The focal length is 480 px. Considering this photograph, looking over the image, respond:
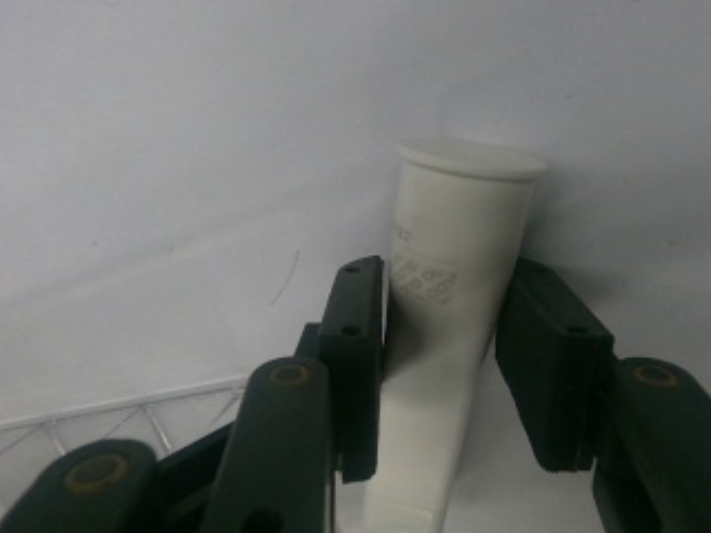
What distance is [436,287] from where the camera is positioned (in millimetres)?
73

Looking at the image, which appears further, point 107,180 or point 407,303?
point 107,180

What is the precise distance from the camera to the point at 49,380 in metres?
0.154

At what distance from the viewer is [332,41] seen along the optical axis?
0.097 metres

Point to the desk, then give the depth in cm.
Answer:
(141,134), 11.7 cm

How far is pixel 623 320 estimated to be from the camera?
0.097 meters

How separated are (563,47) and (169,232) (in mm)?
97

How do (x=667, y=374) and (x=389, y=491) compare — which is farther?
(x=389, y=491)

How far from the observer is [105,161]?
4.80 inches

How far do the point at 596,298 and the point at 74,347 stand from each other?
5.61 inches

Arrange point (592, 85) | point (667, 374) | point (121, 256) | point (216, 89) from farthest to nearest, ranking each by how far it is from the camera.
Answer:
point (121, 256) > point (216, 89) > point (592, 85) > point (667, 374)

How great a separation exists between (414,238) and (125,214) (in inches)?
3.36

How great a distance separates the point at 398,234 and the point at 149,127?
0.072 metres

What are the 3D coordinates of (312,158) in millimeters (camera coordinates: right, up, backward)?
(-9, 24, -106)

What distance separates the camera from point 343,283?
8.3 cm

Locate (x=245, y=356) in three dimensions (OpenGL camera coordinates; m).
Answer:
(-0.029, -0.024, -0.129)

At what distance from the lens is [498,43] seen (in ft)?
0.289

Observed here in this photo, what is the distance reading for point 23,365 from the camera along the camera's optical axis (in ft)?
0.510

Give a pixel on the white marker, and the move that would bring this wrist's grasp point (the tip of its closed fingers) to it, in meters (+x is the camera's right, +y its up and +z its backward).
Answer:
(461, 334), offset (0.000, -0.002, 0.035)
